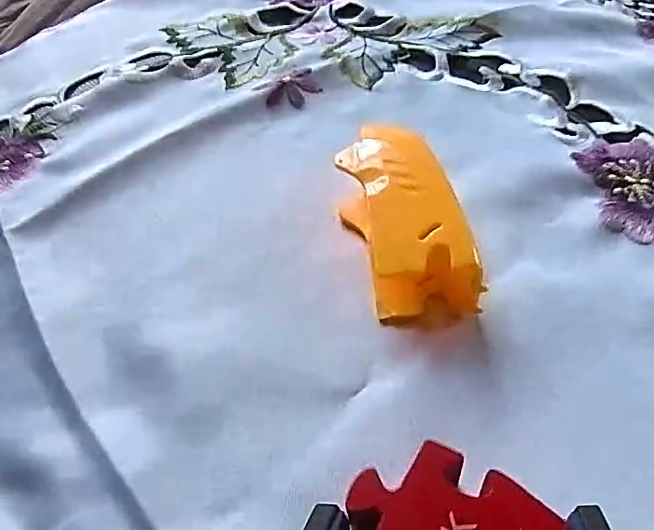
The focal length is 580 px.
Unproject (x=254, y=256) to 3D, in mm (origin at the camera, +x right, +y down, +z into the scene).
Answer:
(-23, -3, 177)

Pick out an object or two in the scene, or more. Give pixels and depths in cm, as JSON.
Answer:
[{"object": "yellow animal-shaped block", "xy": [410, 223], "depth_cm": 15.1}, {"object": "white embroidered cloth", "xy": [143, 320], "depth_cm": 16.2}]

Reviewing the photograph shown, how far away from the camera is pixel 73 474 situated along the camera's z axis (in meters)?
0.13

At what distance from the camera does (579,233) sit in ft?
0.57

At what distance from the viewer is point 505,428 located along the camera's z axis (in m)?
0.13

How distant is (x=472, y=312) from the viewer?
0.15m

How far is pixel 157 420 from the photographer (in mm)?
140

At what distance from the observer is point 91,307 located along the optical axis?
0.17 m

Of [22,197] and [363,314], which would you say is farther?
[22,197]

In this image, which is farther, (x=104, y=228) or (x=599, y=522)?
(x=104, y=228)

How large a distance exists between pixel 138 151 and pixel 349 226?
0.318 ft

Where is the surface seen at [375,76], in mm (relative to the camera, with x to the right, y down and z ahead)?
(18, -84, 247)

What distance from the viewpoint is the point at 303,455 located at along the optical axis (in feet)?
0.43

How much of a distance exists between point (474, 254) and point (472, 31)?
183 mm

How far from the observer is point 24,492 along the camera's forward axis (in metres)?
0.13

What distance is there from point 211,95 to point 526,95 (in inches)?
5.35

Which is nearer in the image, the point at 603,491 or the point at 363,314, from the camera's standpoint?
the point at 603,491

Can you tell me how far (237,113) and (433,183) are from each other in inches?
4.17
